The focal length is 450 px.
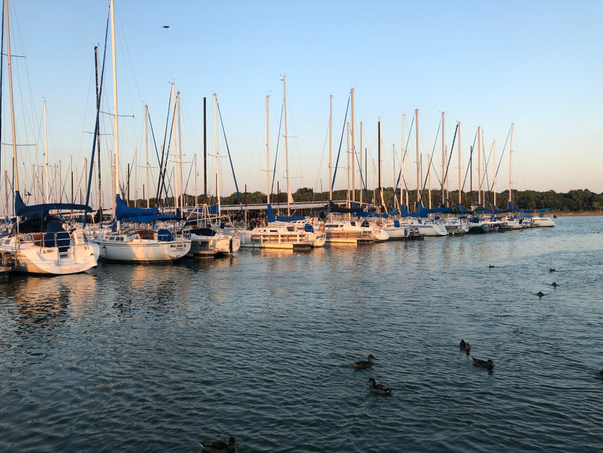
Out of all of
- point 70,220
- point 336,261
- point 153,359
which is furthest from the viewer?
point 70,220

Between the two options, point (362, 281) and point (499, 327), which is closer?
point (499, 327)

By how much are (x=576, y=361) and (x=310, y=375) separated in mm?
8032

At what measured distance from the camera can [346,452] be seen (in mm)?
8727

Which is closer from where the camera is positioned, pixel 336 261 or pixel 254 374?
pixel 254 374

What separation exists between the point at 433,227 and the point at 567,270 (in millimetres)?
35200

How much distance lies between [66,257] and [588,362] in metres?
29.9

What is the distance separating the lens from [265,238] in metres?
51.3

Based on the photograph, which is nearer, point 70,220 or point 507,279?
point 507,279

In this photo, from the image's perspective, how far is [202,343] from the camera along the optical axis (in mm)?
15359

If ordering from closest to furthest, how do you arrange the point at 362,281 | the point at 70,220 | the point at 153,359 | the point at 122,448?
the point at 122,448 < the point at 153,359 < the point at 362,281 < the point at 70,220

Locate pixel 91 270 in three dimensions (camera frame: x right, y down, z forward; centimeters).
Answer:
(-1549, 328, 3319)

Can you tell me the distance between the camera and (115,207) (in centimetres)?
3647

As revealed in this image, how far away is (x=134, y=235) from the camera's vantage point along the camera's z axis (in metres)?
37.1

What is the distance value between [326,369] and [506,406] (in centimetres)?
470

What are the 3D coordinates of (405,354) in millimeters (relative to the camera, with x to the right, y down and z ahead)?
(3264, 4002, 14086)

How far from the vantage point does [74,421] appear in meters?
9.95

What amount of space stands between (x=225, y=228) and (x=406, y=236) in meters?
25.0

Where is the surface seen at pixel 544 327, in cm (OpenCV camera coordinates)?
(928, 384, 1717)

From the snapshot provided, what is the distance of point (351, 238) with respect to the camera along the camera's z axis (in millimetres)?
57156

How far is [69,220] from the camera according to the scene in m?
57.0

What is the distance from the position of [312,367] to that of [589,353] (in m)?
8.74

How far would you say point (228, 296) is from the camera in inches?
945
